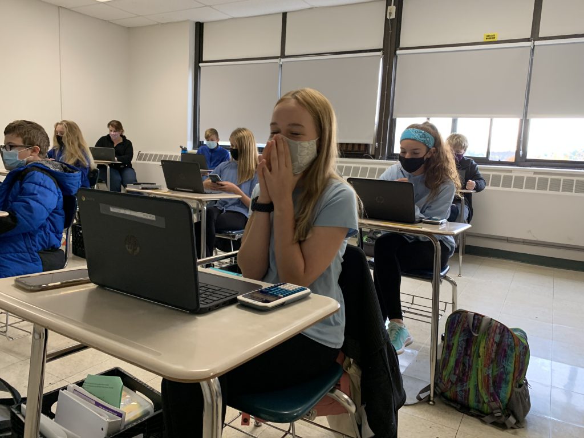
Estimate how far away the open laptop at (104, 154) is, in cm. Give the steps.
Endpoints: (91, 153), (115, 154)
Actual span ≈ 32.5 cm
Apparent span = √((115 − 91)² + (154 − 153)²) = 24 px
Focal length ≈ 450 px
Distance = focal length × actual span / apparent span = 450 × 32.5 / 24 = 609.4 cm
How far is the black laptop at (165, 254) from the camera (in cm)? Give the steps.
Endpoints: (82, 236), (261, 286)
Actual span ≈ 34.8 cm
Apparent span = √((261 − 82)² + (286 − 236)²) = 186 px
Distance = focal length × actual span / apparent span = 450 × 34.8 / 186 = 84.2 cm
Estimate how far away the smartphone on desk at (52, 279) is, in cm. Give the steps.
Endpoints: (15, 286), (88, 274)
Actual span ≈ 16.1 cm
Apparent span = √((88 − 15)² + (286 − 274)²) = 74 px
Distance = focal length × actual span / apparent span = 450 × 16.1 / 74 = 97.9 cm
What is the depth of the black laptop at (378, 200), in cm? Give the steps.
Endpoints: (346, 180), (413, 185)
Actual span ≈ 31.6 cm
Apparent span = √((413 − 346)² + (185 − 180)²) = 67 px
Distance = focal length × actual span / apparent span = 450 × 31.6 / 67 = 212.2 cm
